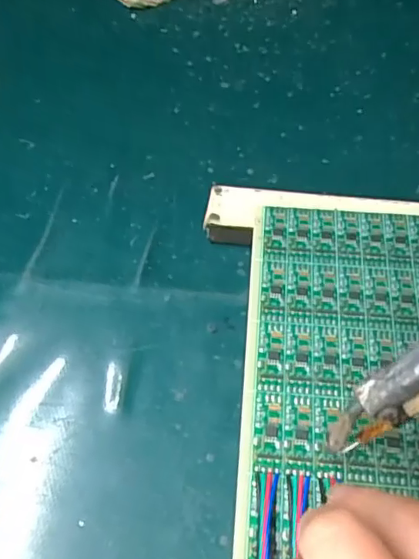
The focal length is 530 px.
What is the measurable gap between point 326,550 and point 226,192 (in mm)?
192

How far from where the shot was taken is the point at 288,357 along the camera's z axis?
0.759 feet

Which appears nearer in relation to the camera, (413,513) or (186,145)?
(413,513)

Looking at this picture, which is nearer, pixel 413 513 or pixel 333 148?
pixel 413 513

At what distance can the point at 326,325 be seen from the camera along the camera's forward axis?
9.40 inches

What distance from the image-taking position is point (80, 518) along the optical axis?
0.721ft

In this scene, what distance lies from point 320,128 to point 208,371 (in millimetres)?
179

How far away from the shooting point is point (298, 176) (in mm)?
318

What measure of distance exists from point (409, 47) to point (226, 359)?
27.7cm

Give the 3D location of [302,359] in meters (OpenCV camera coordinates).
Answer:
(0.041, 0.035, 0.231)

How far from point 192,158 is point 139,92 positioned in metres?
0.072

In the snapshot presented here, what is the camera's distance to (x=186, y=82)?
0.362 meters

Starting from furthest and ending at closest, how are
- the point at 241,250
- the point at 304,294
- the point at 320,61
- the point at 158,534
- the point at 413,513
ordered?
the point at 320,61 > the point at 241,250 > the point at 304,294 > the point at 158,534 > the point at 413,513

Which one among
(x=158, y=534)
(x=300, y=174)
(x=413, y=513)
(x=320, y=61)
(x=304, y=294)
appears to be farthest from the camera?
(x=320, y=61)

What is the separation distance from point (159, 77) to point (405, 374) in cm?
27.3

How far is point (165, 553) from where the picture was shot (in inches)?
8.40

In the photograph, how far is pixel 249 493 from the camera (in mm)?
204

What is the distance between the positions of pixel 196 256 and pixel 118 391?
0.084m

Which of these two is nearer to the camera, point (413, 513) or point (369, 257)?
point (413, 513)

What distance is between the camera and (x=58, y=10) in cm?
40.2

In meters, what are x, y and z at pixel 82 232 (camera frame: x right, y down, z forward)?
(-0.071, -0.027, 0.294)

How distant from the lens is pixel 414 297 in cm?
24.4

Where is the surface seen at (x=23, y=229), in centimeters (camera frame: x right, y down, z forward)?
(-10.4, -2.8, 29.5)
